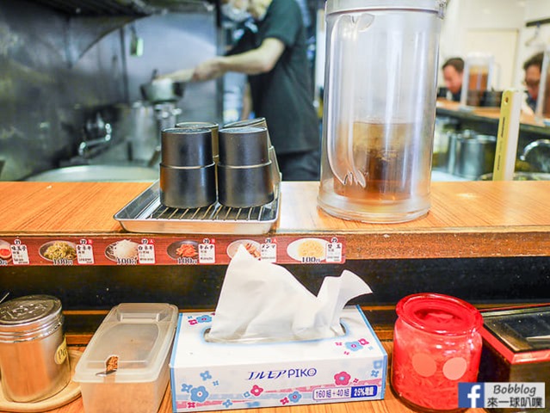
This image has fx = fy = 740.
Prompt: Please work out how wide the container lid at (x=130, y=343) is.
Response: ~98mm.

Prompt: I'd like the distance from the camera to the white tissue.
Response: ~887mm.

Prompt: would the stacked black cup at (x=244, y=167) be more than 200mm across
(Y/N)
Response: N.

